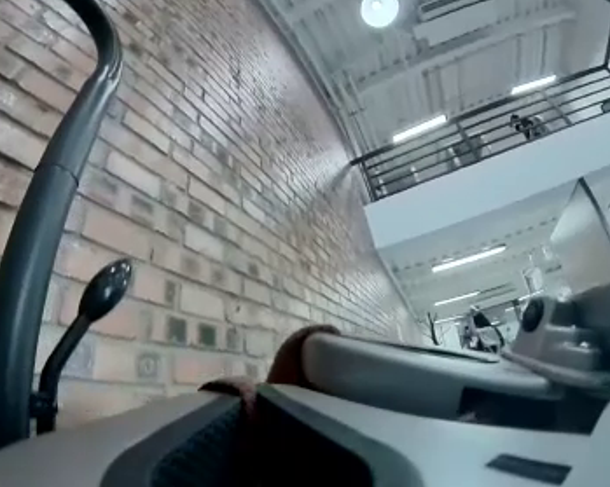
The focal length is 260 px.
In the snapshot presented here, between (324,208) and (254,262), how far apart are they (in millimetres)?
922

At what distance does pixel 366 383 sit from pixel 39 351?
1.095 feet

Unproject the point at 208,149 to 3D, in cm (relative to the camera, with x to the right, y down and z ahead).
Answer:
(-24.6, -25.2, 63.8)

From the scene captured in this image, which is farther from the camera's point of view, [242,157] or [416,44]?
[416,44]

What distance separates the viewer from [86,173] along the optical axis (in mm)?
307

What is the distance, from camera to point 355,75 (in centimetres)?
448.6

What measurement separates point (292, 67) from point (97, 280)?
3.176 metres

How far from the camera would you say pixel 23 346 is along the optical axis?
0.209 feet

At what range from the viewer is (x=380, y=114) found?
5270 mm

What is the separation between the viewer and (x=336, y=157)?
2.714 meters

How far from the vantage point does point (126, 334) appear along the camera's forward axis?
0.985ft

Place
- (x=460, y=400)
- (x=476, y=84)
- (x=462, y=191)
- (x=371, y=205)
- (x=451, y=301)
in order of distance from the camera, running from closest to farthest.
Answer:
(x=460, y=400) < (x=462, y=191) < (x=371, y=205) < (x=476, y=84) < (x=451, y=301)

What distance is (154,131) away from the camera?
0.469 m

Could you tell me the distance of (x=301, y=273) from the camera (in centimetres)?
92.4

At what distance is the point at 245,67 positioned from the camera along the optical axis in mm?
1150

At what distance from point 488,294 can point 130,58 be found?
7156mm

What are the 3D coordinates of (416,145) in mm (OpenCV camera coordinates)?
(1658, -1415, 3705)

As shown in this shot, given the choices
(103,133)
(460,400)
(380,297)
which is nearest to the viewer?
(460,400)

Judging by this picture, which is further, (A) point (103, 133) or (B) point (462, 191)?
(B) point (462, 191)

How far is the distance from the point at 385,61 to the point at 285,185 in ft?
15.625

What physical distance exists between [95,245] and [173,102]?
1.469 feet

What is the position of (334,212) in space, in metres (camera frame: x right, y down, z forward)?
(0.195, -0.204, 1.723)

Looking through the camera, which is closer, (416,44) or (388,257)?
(388,257)
